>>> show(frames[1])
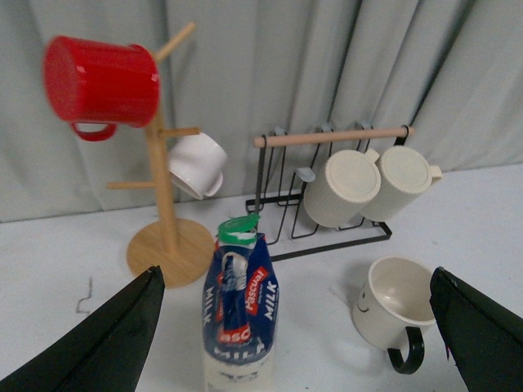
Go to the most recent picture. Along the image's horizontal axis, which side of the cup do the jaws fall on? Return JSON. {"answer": "left"}
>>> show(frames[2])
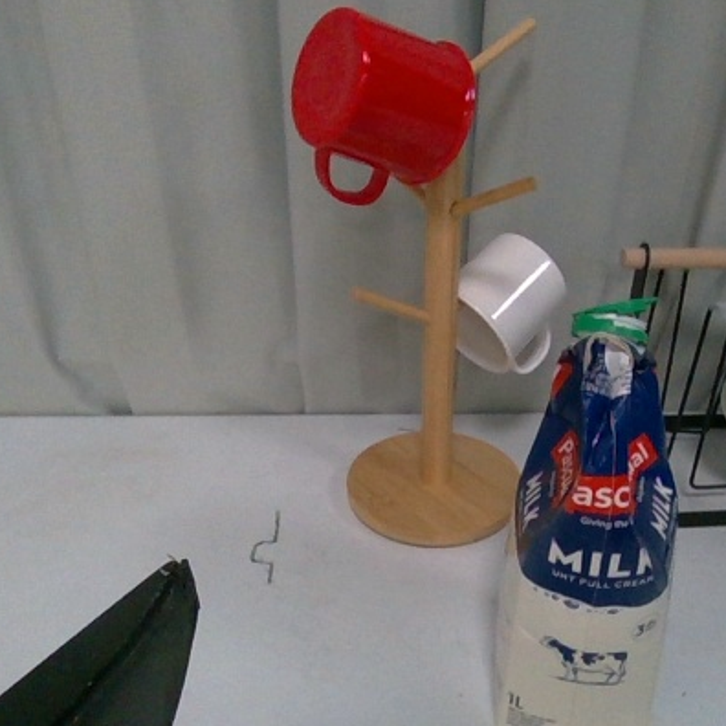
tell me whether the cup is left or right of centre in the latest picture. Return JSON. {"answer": "right"}
